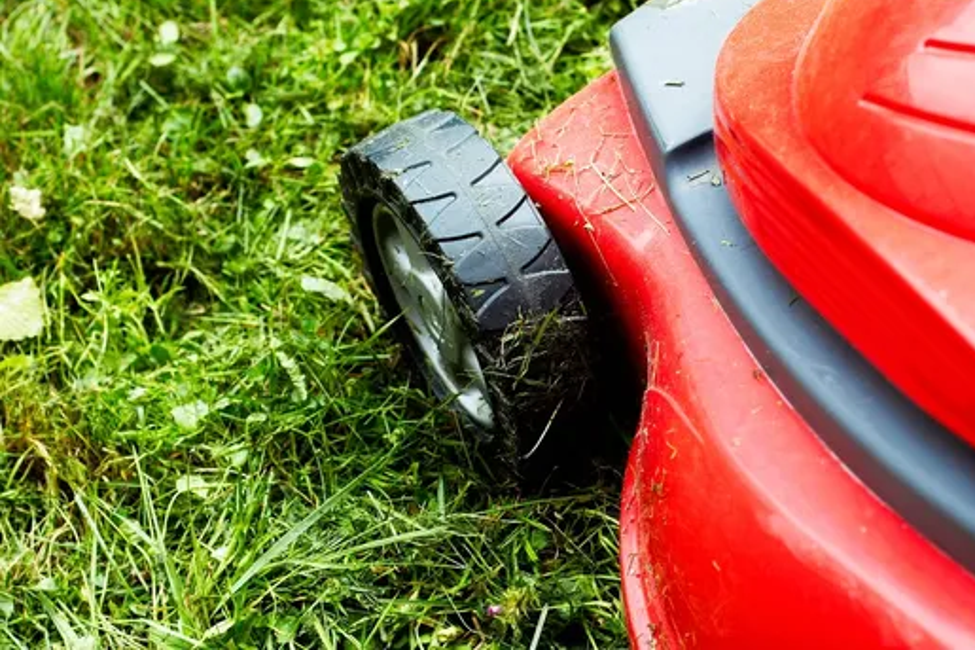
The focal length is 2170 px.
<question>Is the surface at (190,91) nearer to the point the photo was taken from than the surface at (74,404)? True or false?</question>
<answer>False</answer>
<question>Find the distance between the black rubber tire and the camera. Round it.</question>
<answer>83cm</answer>
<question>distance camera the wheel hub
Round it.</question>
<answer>91cm</answer>
